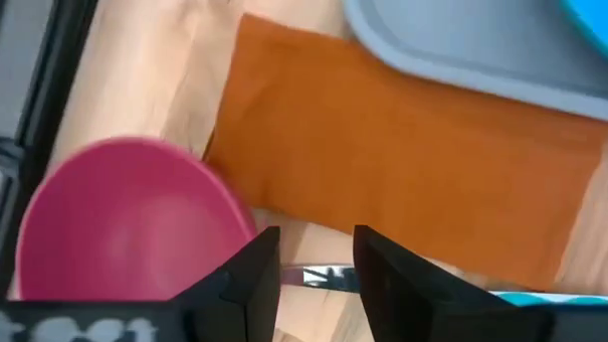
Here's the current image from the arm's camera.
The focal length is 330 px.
Operator: Swinging the camera to the right, is the tray @ (504, 48) lost from view earlier or later than the middle of the current shot?
Robot: later
Operator: Would the tray @ (504, 48) have to move rightward in the picture to reach its centre?
Robot: no
